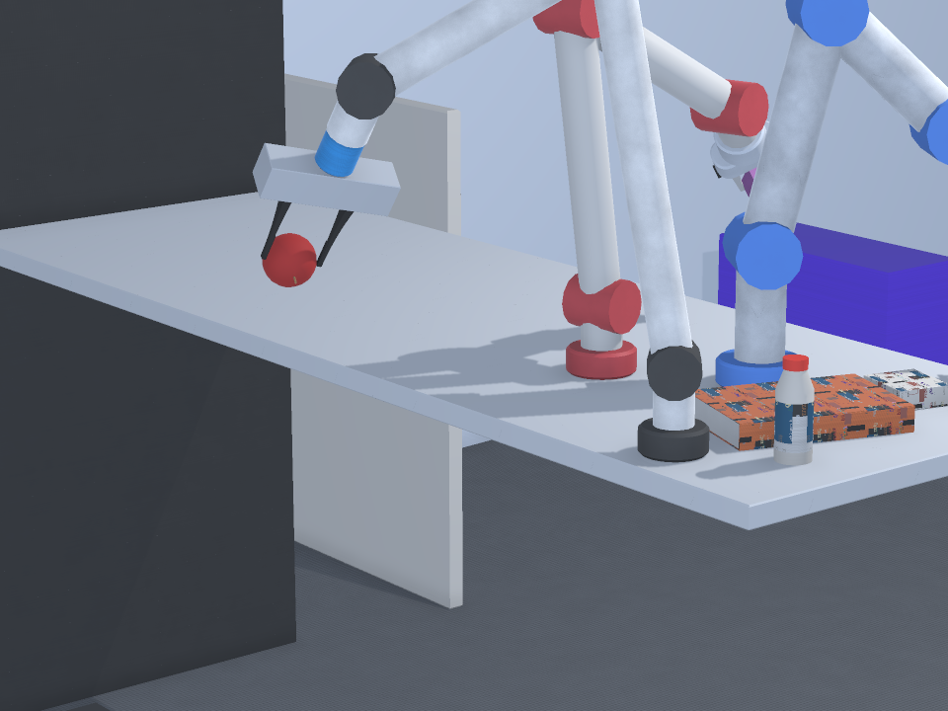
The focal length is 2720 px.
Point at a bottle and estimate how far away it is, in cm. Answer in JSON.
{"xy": [794, 413], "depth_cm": 316.1}
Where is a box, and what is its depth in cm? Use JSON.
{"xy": [912, 387], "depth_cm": 340.3}
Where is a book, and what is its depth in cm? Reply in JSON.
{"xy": [832, 412], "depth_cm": 327.4}
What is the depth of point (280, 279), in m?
3.185
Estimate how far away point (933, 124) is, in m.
3.419
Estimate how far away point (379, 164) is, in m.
3.145
